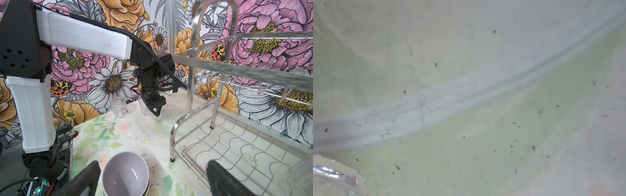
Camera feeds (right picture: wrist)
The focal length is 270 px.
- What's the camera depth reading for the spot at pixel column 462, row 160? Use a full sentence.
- The spot at pixel column 462, row 160 has a depth from the camera of 15.4 centimeters.
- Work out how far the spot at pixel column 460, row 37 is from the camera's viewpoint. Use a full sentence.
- The image puts the spot at pixel column 460, row 37 at a depth of 14.3 centimeters.
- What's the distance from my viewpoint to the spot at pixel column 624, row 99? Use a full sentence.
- The spot at pixel column 624, row 99 lies at roughly 16.9 centimeters from the camera.
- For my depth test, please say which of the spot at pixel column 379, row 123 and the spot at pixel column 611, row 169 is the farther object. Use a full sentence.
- Looking at the spot at pixel column 379, row 123 and the spot at pixel column 611, row 169, the one further back is the spot at pixel column 611, row 169.
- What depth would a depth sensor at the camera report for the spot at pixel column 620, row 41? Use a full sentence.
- The spot at pixel column 620, row 41 sits 16.3 centimeters from the camera.
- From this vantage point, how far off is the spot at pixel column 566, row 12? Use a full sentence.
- The camera's distance to the spot at pixel column 566, row 12 comes out to 15.4 centimeters.
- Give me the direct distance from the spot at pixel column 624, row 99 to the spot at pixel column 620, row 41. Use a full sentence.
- Going straight from the spot at pixel column 624, row 99 to the spot at pixel column 620, row 41 covers 2.8 centimeters.
